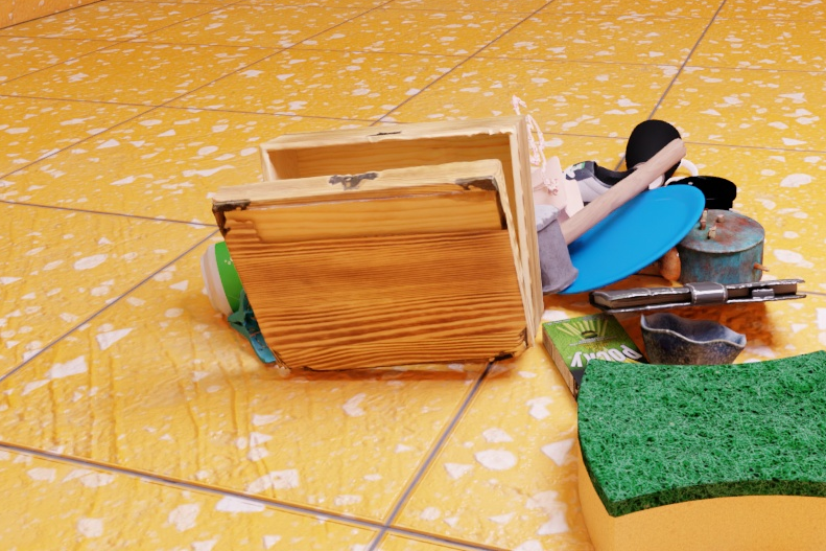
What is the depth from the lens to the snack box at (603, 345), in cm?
99.1
